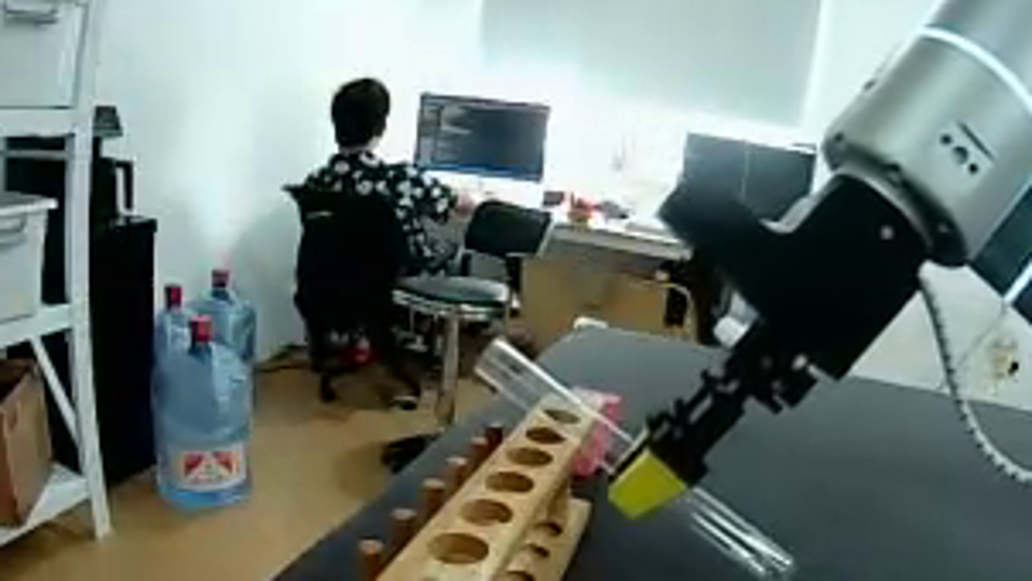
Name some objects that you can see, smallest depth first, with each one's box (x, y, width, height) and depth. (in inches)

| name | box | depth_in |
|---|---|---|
| blue water bottle | [154, 314, 95, 195] | 63.7 |
| office chair | [383, 202, 167, 270] | 79.4 |
| office chair | [284, 185, 136, 218] | 87.6 |
| computer monitor | [683, 133, 134, 89] | 106.8 |
| computer monitor | [413, 92, 137, 93] | 116.3 |

